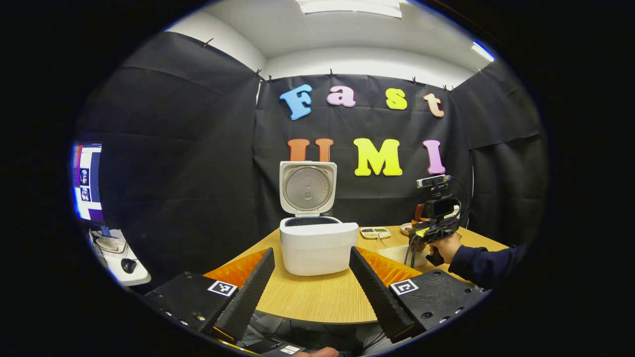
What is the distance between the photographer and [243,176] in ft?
3.470

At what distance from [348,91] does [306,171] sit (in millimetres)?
1008

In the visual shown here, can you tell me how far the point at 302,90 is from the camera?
1.166 meters

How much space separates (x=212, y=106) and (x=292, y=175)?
0.775 meters

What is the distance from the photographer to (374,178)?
1033mm

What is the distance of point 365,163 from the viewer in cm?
106.5

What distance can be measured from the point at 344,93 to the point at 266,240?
1325 mm

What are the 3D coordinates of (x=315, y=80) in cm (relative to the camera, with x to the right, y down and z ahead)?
(-0.3, -101.8, 115.0)

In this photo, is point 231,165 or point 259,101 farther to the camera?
point 259,101

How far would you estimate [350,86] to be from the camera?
111.9cm

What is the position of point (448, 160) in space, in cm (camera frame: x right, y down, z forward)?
(104.1, -18.3, 91.6)

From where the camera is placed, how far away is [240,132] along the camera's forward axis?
3.316 feet

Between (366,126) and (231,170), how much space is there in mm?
1024

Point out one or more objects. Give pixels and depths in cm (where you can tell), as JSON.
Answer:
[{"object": "monitor", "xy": [88, 181]}, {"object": "white rice cooker", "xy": [317, 248], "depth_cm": 37.1}]

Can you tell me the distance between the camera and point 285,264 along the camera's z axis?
0.394m

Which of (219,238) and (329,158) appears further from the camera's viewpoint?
(329,158)

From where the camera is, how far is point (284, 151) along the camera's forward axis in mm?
1174
